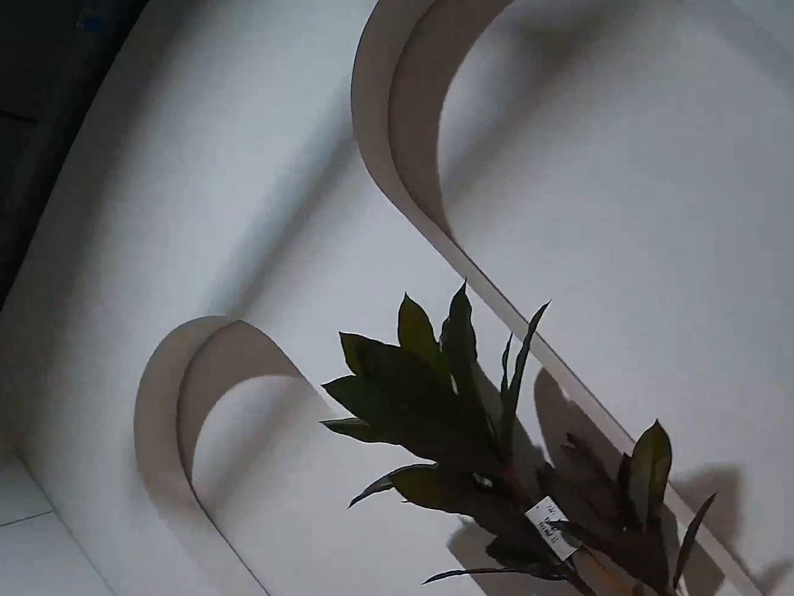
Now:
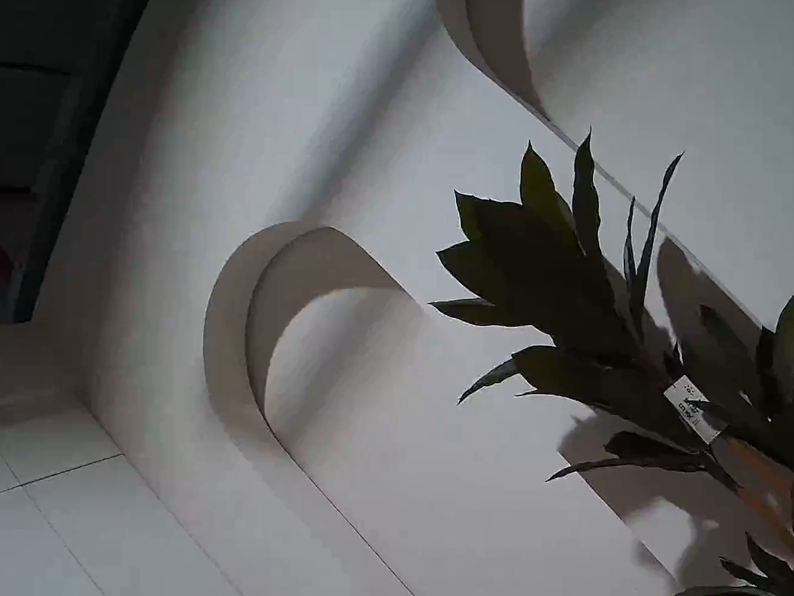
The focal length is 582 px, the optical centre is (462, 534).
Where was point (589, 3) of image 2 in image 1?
[497, 132]
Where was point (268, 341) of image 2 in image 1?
[197, 415]
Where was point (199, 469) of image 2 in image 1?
[125, 533]
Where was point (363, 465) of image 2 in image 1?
[280, 539]
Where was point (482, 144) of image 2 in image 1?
[386, 268]
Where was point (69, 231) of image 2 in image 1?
[18, 295]
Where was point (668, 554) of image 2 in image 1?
out of view
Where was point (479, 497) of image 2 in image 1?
[384, 577]
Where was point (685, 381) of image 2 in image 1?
[548, 502]
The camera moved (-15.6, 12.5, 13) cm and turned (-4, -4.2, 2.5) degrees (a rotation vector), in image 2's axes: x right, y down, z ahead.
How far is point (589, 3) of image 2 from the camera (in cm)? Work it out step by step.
Match in image 1: (497, 132)
Lens distortion: too large to triangulate
Estimated depth ≈ 116.3 cm
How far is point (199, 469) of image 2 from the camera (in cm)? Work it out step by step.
Match in image 1: (125, 533)
Lens distortion: too large to triangulate
Estimated depth ≈ 198.2 cm
